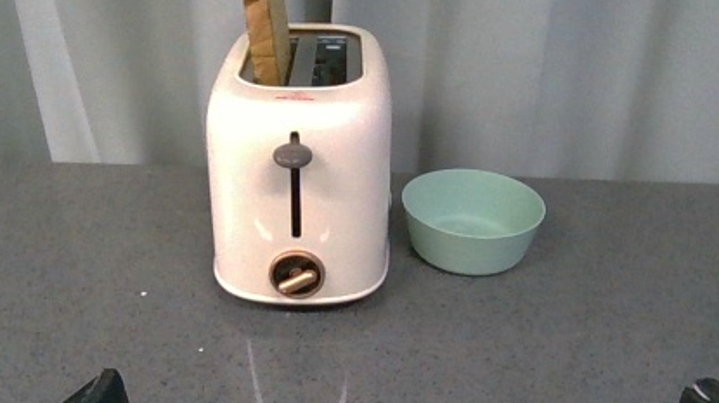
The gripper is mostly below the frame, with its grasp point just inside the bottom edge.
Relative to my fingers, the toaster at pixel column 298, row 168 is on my left.
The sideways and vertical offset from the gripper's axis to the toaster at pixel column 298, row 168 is 0.031m left and 0.097m down.
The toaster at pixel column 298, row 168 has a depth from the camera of 0.423m.
